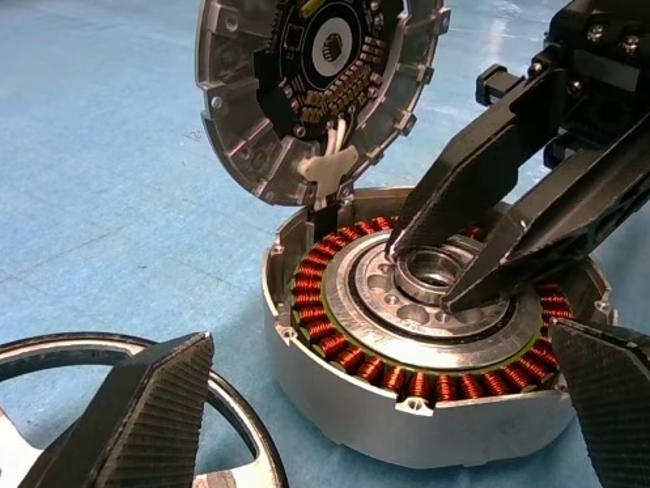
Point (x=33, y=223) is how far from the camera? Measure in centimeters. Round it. 20cm from the camera.
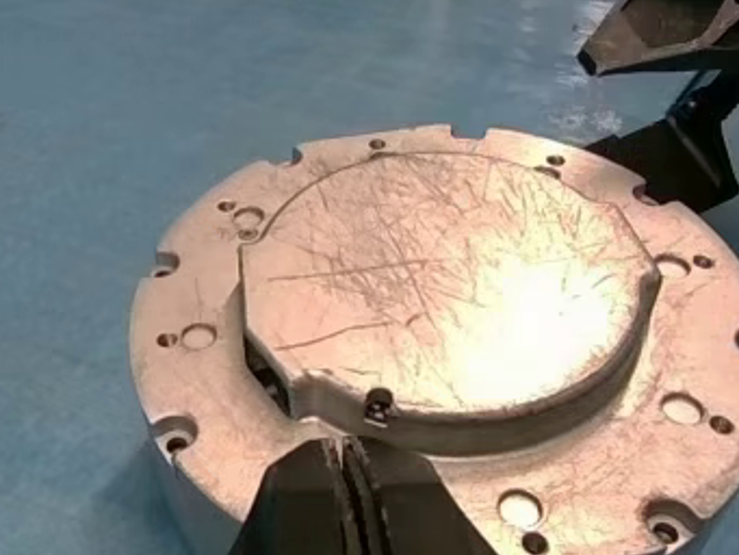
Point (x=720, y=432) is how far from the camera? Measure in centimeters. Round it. 12cm from the camera.
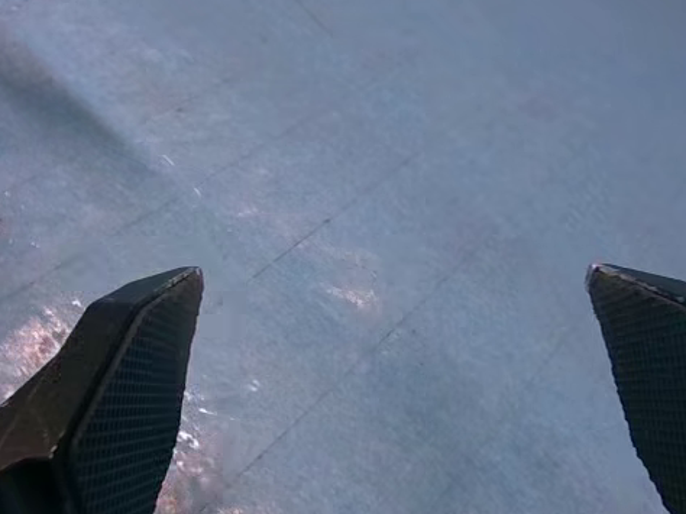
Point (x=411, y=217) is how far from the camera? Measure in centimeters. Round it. 20cm from the camera.
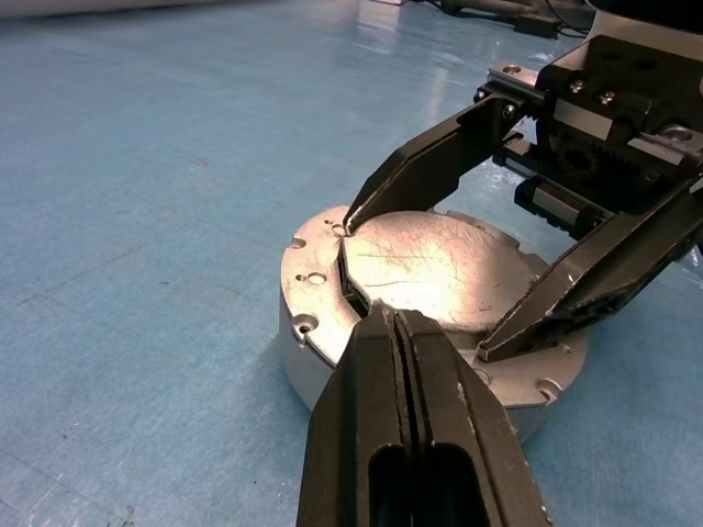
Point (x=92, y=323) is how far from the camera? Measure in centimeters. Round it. 15cm from the camera.
